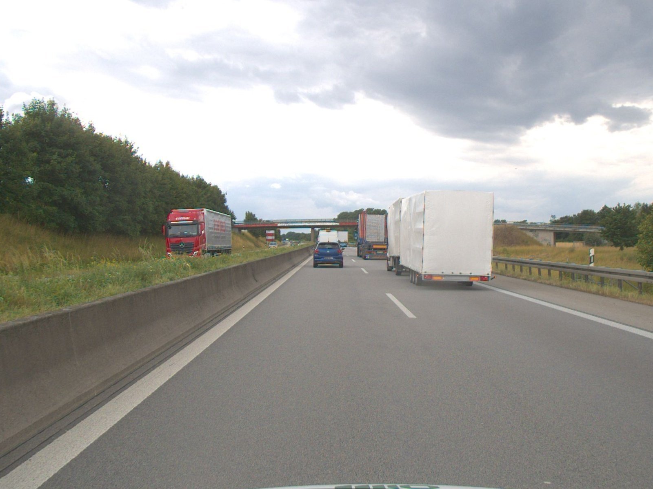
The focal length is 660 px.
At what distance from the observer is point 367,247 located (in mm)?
53016

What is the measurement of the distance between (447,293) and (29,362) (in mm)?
14841

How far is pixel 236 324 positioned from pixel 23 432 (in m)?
7.02

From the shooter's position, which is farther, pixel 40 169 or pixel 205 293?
pixel 40 169

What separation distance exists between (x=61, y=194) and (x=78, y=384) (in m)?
51.2

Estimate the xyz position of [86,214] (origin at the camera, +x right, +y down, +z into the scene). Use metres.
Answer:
(-21.99, -2.61, 61.44)

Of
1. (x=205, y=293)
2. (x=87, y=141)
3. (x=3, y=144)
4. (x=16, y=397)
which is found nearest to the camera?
(x=16, y=397)

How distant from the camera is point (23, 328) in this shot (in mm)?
5524

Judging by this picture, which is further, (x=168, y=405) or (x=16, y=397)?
(x=168, y=405)

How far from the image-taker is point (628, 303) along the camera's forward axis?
624 inches

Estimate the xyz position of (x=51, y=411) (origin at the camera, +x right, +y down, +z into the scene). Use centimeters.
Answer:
(-226, 131, 551)

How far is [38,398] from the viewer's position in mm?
5530

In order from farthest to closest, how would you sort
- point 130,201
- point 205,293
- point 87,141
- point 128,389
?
point 130,201 > point 87,141 > point 205,293 > point 128,389

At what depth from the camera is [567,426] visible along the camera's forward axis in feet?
17.7

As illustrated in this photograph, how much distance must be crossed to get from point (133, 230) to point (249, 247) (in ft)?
150

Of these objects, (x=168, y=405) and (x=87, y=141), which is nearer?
(x=168, y=405)

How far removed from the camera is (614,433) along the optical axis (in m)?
5.13

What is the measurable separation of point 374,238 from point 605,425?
5728cm

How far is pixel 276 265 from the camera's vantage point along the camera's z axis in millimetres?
28835

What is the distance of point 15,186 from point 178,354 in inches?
1737

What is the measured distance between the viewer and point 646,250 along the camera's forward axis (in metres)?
38.0

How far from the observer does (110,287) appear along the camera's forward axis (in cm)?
950

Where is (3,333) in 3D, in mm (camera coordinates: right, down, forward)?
(-2486, 654, 5173)
